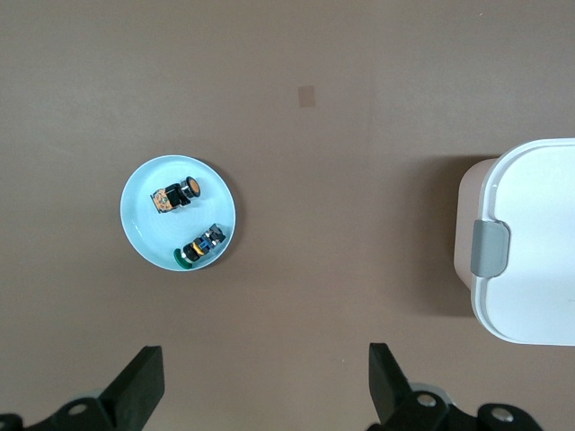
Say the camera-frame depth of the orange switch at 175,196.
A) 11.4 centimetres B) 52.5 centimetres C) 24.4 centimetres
B) 52.5 centimetres

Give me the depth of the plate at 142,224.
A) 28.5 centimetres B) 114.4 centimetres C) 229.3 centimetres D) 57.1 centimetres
D) 57.1 centimetres

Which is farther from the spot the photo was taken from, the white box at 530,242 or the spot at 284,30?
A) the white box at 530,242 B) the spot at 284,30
B) the spot at 284,30

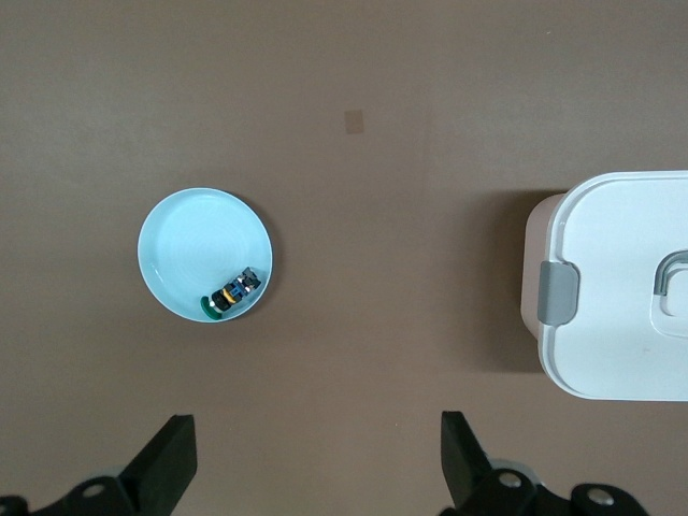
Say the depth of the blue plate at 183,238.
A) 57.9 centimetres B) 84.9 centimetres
A) 57.9 centimetres

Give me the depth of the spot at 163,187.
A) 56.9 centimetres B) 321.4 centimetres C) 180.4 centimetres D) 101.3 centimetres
A) 56.9 centimetres

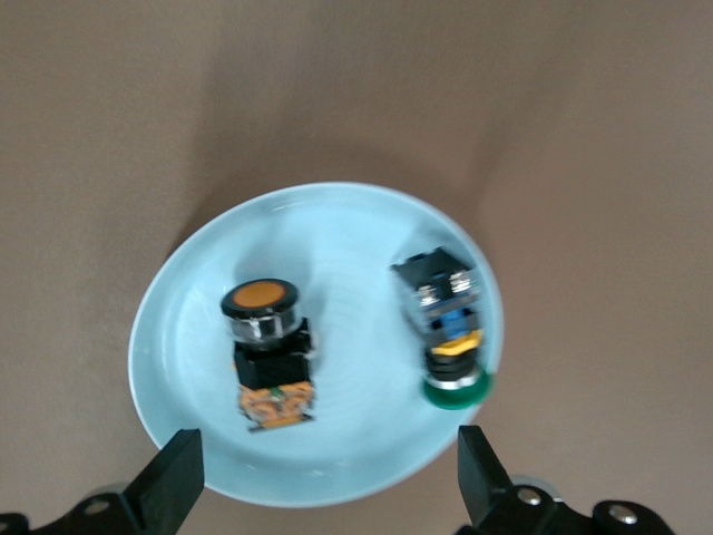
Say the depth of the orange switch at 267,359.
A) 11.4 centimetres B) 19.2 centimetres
B) 19.2 centimetres

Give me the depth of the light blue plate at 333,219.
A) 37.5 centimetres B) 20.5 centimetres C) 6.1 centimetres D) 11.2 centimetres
B) 20.5 centimetres

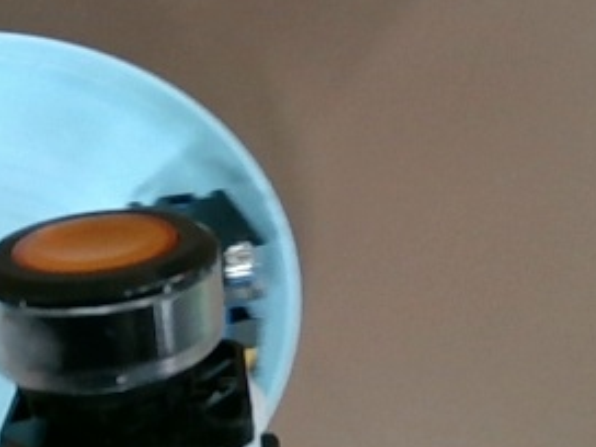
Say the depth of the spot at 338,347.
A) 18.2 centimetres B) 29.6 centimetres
B) 29.6 centimetres

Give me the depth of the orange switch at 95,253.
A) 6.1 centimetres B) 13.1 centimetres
B) 13.1 centimetres

